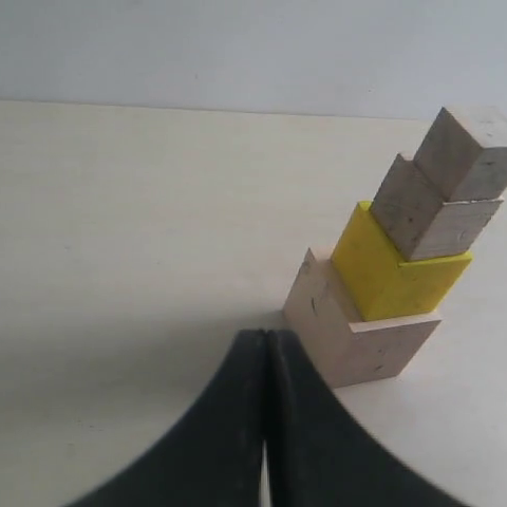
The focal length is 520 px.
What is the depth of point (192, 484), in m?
0.061
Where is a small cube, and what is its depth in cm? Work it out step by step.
Position in the image: (428, 227)
Opposite edges: (377, 194), (474, 238)
Apparent size = √((474 − 377)² + (238 − 194)²) = 107 px
True size ≈ 6.6 cm
Distance from the camera = focal length × true size ÷ apparent size = 520 × 6.6 ÷ 107 = 32.1 cm
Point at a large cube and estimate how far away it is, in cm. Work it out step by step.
Position in the image: (388, 285)
Opposite edges: (336, 245), (440, 298)
Apparent size = √((440 − 336)² + (298 − 245)²) = 117 px
True size ≈ 8.2 cm
Distance from the camera = focal length × true size ÷ apparent size = 520 × 8.2 ÷ 117 = 36.4 cm
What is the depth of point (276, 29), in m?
0.613
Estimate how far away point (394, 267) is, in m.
0.329
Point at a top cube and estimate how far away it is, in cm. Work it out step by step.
Position in the image: (472, 152)
Opposite edges: (440, 191), (500, 113)
Apparent size = √((500 − 440)² + (191 − 113)²) = 98 px
True size ≈ 5.6 cm
Distance from the camera = focal length × true size ÷ apparent size = 520 × 5.6 ÷ 98 = 29.7 cm
